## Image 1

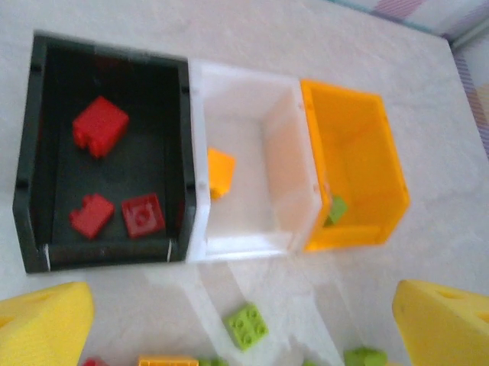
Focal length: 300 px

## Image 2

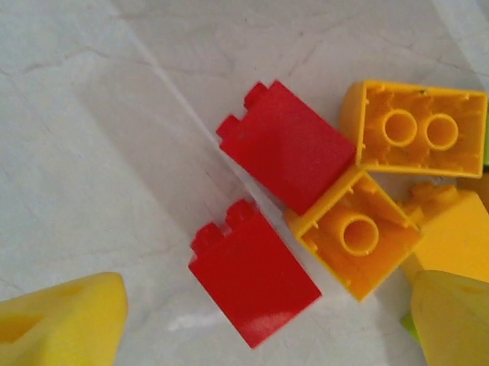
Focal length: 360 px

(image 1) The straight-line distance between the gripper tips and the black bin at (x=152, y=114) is 274 mm.
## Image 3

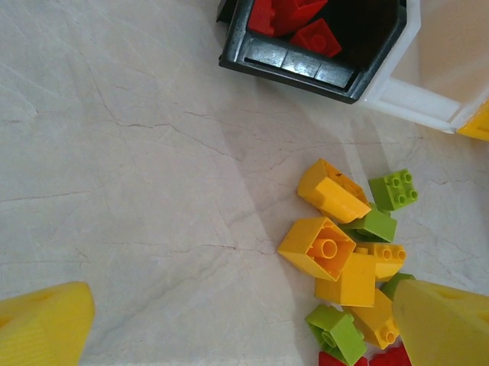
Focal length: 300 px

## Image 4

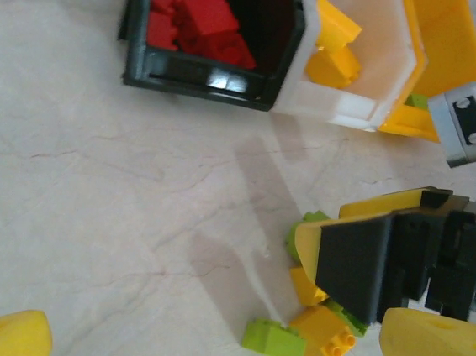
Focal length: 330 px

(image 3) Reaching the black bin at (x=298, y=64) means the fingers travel 43 mm to the right, 55 mm up and 170 mm forward.
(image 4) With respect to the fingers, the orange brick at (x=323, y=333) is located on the right.
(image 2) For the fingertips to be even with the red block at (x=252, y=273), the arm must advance 27 mm.
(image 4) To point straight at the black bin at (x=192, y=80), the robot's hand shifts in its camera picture up.
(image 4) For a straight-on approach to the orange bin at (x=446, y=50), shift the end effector 265 mm to the right and 65 mm up.
